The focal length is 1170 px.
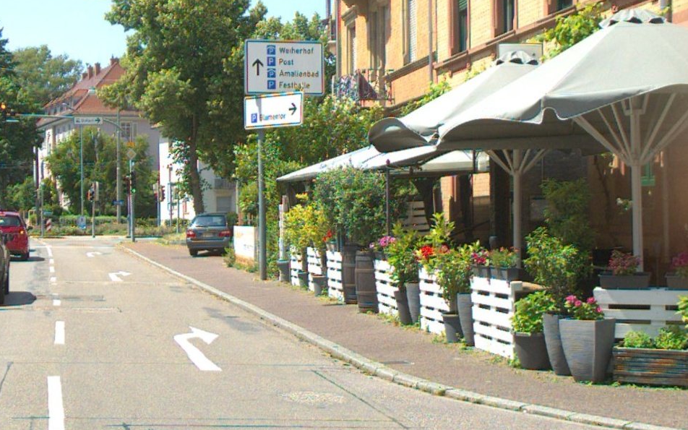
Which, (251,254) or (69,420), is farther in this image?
(251,254)

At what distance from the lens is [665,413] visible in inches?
392

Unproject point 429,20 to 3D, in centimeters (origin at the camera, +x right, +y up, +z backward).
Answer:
(195, 425, -2710)

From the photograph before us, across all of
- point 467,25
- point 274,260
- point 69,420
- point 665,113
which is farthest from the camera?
point 274,260

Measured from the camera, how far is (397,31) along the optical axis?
30.1 m

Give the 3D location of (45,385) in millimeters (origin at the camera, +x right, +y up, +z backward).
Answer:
(-2717, -1486, -10465)

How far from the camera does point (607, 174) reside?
61.8ft

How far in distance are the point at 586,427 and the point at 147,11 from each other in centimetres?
4410

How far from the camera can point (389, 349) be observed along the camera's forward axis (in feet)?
46.3

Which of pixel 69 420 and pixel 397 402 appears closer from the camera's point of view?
pixel 69 420

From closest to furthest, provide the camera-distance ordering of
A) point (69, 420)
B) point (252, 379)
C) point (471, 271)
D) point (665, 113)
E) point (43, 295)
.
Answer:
point (69, 420), point (252, 379), point (471, 271), point (665, 113), point (43, 295)

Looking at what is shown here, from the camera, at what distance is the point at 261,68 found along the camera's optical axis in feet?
87.2

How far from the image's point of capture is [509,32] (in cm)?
2339

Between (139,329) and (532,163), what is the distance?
19.7ft

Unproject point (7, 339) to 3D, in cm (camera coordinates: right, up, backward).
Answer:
(-425, -150, -1444)

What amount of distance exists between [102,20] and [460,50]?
30347 millimetres

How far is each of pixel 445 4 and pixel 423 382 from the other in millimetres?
16070

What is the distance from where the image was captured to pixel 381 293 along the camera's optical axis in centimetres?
1822

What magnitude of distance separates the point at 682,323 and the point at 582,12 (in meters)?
8.59

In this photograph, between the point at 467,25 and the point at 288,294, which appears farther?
the point at 467,25

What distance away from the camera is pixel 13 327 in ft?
52.3

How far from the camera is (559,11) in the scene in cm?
2083

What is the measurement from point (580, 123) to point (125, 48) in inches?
1587
